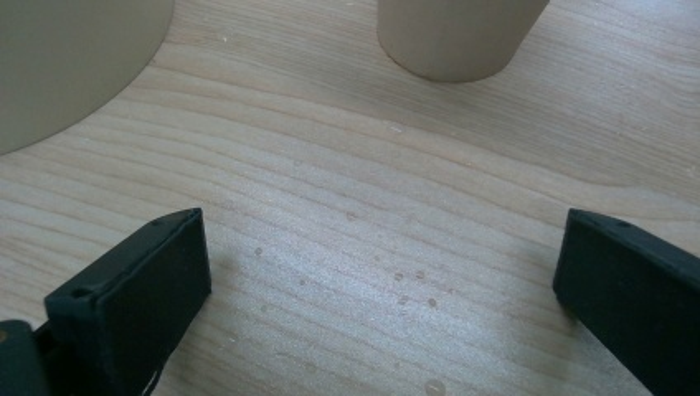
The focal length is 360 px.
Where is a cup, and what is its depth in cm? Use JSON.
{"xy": [453, 32], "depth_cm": 10.8}
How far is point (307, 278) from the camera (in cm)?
9.9
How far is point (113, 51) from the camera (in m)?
0.120
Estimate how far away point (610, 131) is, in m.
0.121
